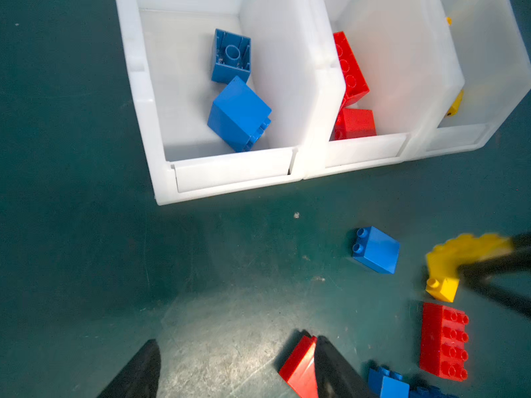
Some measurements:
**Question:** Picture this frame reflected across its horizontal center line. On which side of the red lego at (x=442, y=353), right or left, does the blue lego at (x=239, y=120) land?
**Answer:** left

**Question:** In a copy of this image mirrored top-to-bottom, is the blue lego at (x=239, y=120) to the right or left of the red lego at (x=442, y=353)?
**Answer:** left

